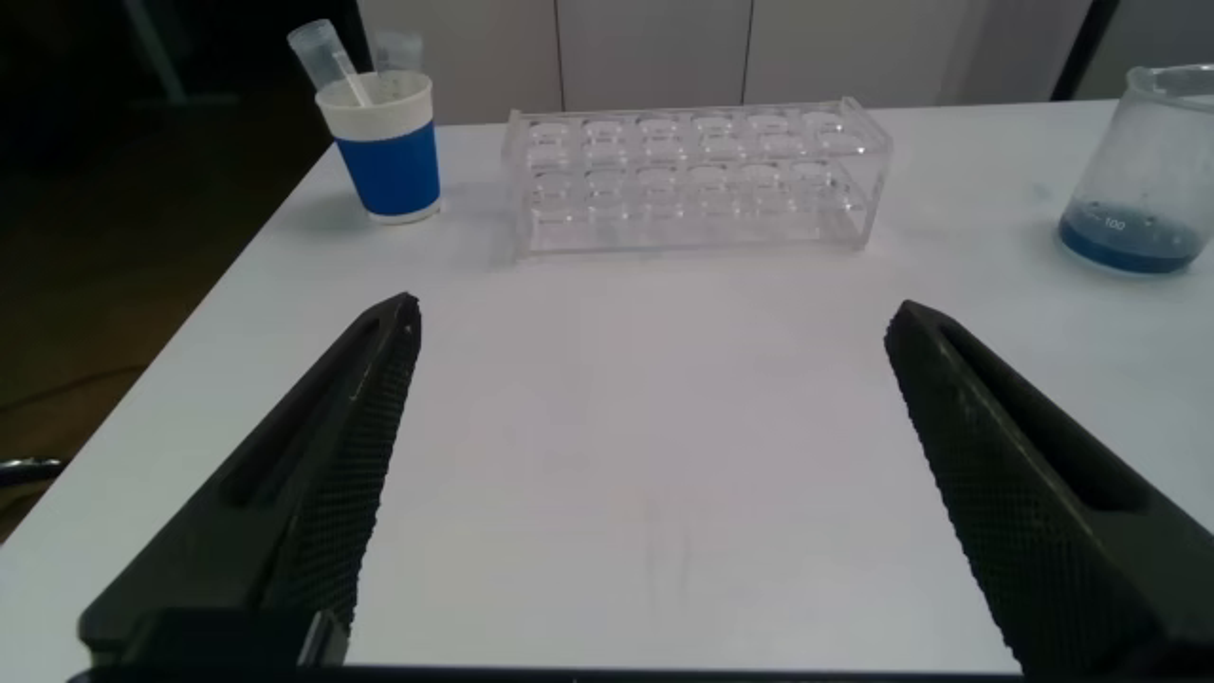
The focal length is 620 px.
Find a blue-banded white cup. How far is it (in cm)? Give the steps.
Location: (382, 131)
Endpoints: (373, 75), (384, 222)
Size in the image = sqrt((384 - 373)^2 + (222 - 75)^2) = 147 px
True size: about 10.3 cm
Distance = focal length * true size / size in the image = 620 * 10.3 / 147 = 43.4 cm
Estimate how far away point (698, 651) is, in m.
0.22
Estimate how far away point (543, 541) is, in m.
0.26
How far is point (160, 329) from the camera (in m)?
1.67
